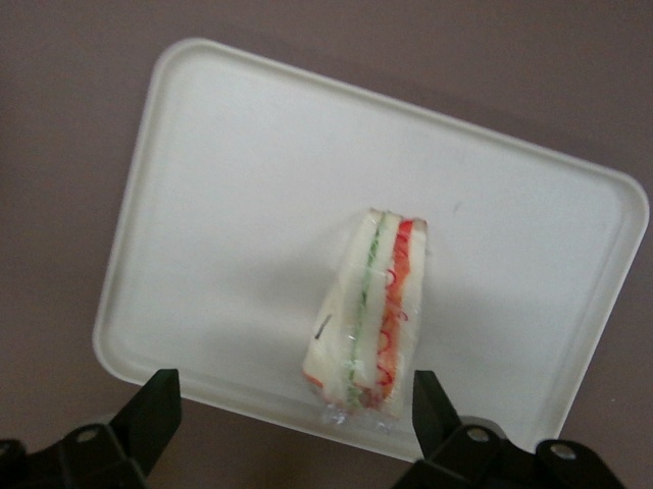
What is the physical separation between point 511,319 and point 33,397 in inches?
15.50

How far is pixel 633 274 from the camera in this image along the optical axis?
30.5cm

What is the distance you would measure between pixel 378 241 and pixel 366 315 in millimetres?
52

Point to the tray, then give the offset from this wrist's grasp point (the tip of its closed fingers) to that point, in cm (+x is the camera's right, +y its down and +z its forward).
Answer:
(224,182), offset (-6.6, -10.3, 13.4)

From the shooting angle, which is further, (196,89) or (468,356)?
(468,356)

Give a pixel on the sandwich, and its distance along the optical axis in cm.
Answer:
(369, 317), 24.9 cm

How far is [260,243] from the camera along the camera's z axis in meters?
0.303

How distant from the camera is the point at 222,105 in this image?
28.9 centimetres

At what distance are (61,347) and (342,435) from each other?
0.240m

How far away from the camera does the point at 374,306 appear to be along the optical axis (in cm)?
25.1

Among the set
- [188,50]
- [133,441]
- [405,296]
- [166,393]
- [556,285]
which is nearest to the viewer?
[133,441]

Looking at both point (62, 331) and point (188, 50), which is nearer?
point (188, 50)

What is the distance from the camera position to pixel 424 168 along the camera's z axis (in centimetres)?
29.4

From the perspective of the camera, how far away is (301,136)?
0.958 feet

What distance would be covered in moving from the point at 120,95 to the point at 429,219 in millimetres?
248

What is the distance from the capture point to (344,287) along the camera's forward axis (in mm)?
257

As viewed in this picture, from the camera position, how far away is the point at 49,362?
1.052 feet

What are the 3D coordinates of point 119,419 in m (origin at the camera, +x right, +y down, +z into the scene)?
(-0.061, 0.049, 0.114)

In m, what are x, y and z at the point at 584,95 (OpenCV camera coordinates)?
(0.186, -0.113, 0.287)
